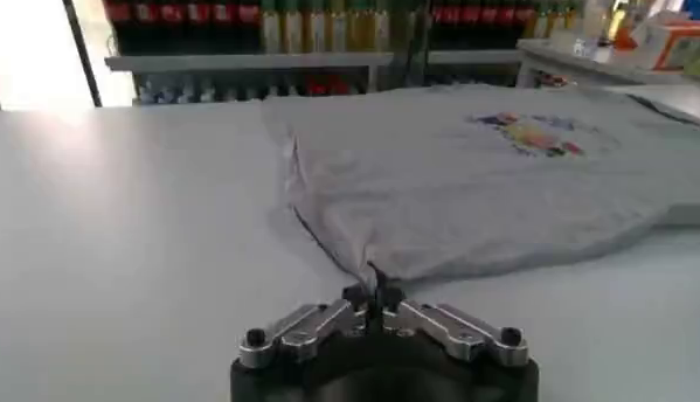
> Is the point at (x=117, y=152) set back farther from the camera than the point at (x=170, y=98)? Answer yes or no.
no
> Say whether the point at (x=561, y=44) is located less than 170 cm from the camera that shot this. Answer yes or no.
yes
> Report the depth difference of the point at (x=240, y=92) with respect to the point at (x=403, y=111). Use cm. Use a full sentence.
Along the optical axis, the point at (x=240, y=92) is offset behind the point at (x=403, y=111) by 83.8 cm.
